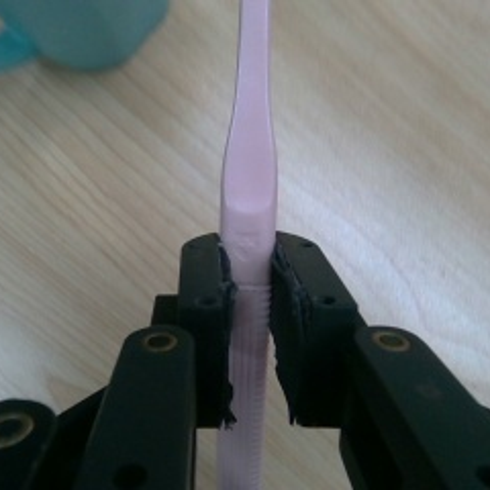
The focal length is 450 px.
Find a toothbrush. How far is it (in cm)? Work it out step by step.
Position in the image: (248, 192)
Endpoints: (223, 244), (272, 245)
Size in the image = sqrt((272 - 223)^2 + (245 - 244)^2) = 49 px
Real size ≈ 1.0 cm
Depth = focal length * real size / size in the image = 450 * 1.0 / 49 = 9.2 cm
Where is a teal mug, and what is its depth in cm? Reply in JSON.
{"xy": [86, 35], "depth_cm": 16.6}
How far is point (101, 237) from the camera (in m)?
0.20
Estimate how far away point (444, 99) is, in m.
0.19
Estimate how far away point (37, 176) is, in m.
0.20
